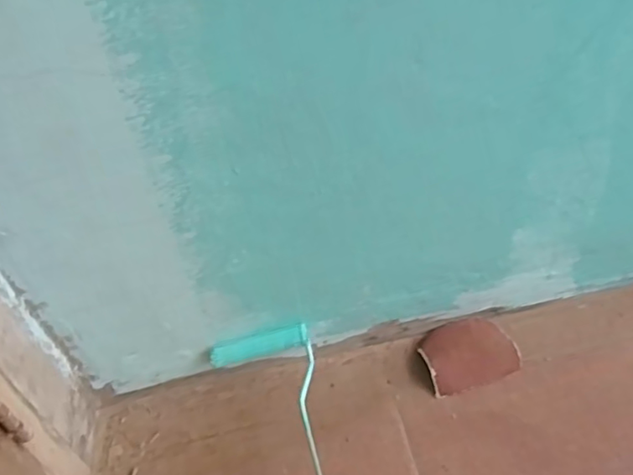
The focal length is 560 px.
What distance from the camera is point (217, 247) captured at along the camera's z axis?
0.56 meters

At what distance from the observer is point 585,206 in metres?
0.61

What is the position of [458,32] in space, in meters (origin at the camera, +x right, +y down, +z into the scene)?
(0.116, -0.167, 0.453)

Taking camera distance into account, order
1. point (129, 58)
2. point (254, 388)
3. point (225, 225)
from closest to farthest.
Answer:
1. point (129, 58)
2. point (225, 225)
3. point (254, 388)

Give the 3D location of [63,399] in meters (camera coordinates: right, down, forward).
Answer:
(-0.264, 0.170, 0.604)

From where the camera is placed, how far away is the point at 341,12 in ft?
1.42

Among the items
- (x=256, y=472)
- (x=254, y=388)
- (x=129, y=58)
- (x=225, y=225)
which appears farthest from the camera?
(x=254, y=388)

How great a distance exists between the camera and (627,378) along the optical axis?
640 millimetres

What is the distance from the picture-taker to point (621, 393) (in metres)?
0.63

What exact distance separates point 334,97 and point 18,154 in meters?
0.26

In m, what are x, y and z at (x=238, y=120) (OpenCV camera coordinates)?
(-0.066, -0.100, 0.483)

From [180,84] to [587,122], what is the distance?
38.0 cm

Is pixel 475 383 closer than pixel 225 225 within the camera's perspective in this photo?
No

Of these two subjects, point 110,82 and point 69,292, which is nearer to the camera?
point 110,82

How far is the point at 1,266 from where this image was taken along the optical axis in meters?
0.53

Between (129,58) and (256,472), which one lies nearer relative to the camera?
(129,58)

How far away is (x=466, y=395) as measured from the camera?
2.141ft

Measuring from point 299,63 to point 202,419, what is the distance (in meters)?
0.43

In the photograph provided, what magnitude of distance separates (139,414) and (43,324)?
0.17m

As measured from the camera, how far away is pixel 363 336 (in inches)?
27.53

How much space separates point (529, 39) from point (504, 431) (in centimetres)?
41.4

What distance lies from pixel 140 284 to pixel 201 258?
0.07 m

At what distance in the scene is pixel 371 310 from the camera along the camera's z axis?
672mm
